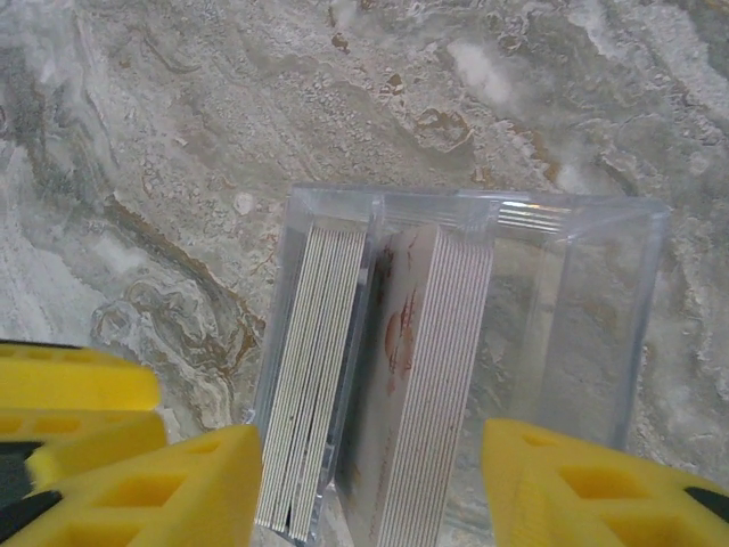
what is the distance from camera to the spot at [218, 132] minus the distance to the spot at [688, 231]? 75 mm
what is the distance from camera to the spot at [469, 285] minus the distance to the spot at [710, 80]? -38 mm
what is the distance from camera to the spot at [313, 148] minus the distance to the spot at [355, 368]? 70 mm
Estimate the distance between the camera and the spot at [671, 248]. 140 mm
